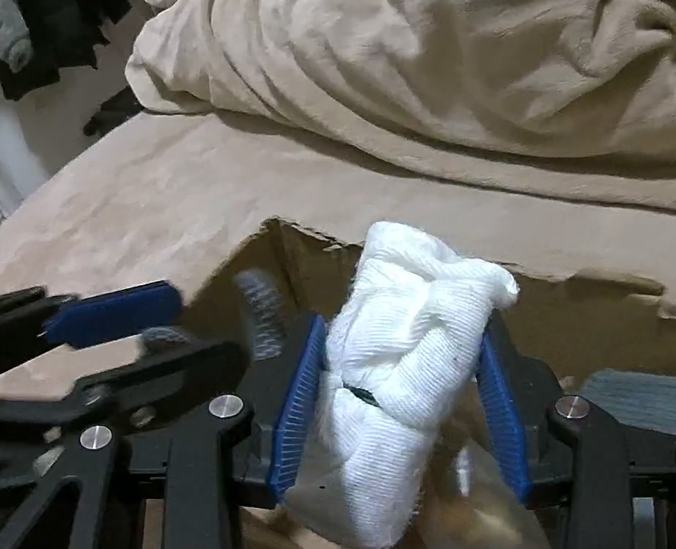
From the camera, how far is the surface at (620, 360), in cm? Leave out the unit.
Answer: 14.5
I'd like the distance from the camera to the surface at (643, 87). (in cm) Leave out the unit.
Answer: 20.2
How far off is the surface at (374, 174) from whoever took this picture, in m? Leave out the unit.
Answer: 0.350
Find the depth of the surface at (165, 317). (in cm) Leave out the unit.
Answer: 18.0
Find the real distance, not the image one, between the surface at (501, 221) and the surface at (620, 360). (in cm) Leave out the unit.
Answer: 14.3
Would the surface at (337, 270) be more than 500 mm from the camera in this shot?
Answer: No.
